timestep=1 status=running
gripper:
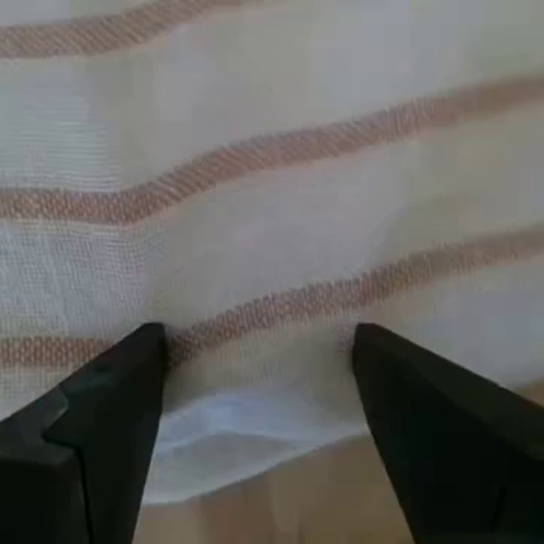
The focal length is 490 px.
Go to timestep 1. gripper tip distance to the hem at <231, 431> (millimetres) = 18
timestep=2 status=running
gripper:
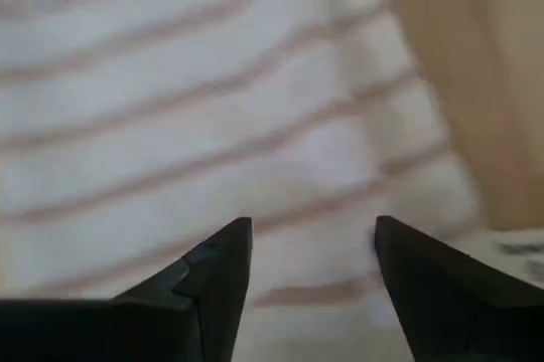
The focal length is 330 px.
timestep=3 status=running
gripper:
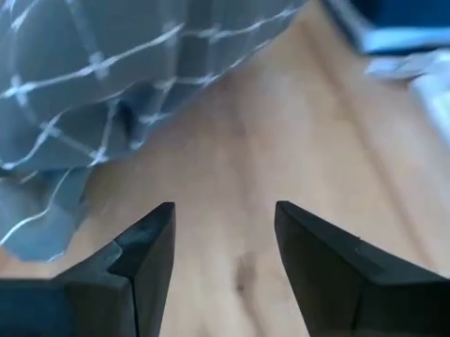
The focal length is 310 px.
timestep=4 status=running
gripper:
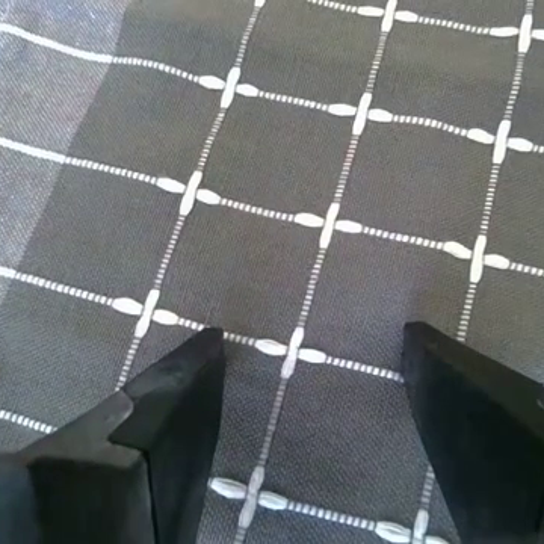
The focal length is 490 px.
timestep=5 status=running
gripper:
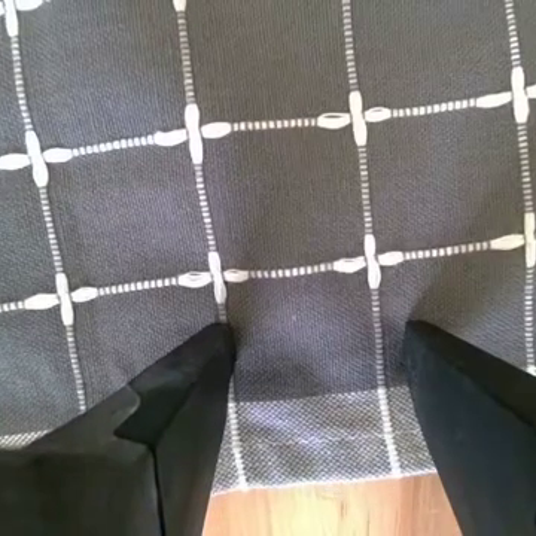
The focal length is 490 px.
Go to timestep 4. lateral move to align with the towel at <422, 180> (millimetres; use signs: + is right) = 27
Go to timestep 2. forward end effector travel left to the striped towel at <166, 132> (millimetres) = 50
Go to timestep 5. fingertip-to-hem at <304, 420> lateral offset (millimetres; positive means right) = -3
